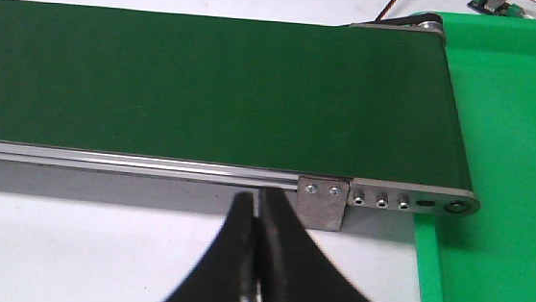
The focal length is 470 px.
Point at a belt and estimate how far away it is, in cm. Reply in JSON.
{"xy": [202, 94], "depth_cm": 34.8}
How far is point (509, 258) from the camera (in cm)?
33.4
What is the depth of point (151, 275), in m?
0.33
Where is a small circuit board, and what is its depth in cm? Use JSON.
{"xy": [494, 2], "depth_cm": 50.4}
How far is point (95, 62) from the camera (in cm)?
36.8
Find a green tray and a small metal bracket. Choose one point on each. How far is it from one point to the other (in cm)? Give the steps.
Green tray: pixel (508, 167), depth ≈ 38.1 cm
Small metal bracket: pixel (325, 204), depth ≈ 32.2 cm
Difference across the image ≈ 15.6 cm
Depth difference = 38.1 − 32.2 = 5.9 cm
Distance = √(difference across the image² + depth difference²) = √(15.6² + 5.9²) = 16.7 cm
